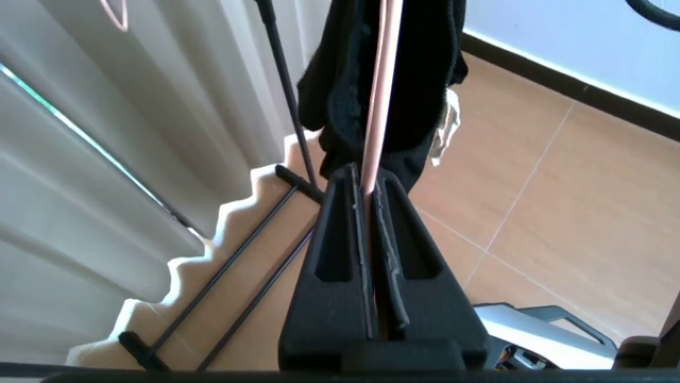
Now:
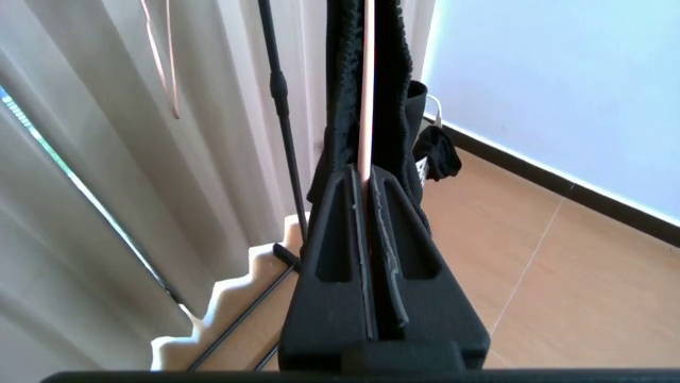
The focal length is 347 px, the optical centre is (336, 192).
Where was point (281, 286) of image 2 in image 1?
[286, 206]
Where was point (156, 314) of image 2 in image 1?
[167, 238]
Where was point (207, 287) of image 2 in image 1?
[213, 211]
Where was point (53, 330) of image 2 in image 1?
[71, 259]
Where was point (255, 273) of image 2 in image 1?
[259, 194]
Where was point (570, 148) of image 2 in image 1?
[587, 44]
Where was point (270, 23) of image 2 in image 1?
out of view
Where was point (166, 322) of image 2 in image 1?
[178, 245]
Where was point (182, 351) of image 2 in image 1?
[198, 269]
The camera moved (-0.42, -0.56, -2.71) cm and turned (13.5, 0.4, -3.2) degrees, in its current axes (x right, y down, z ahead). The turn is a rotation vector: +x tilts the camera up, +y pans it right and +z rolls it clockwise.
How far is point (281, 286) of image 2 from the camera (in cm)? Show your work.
Same point in image 1: (286, 206)
Lens distortion: small
Corrected for the turn = (286, 206) rotated by (-13.5, -0.4, 3.2) degrees = (279, 287)
Disparity in x = 279 - 281 = -2 px, too small to triangulate
Estimated depth ~ 128.2 cm
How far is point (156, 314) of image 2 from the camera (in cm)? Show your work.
Same point in image 1: (167, 238)
Lens distortion: small
Corrected for the turn = (167, 238) rotated by (-13.5, -0.4, 3.2) degrees = (149, 315)
Disparity in x = 149 - 156 = -7 px, too small to triangulate
Estimated depth ~ 101.9 cm
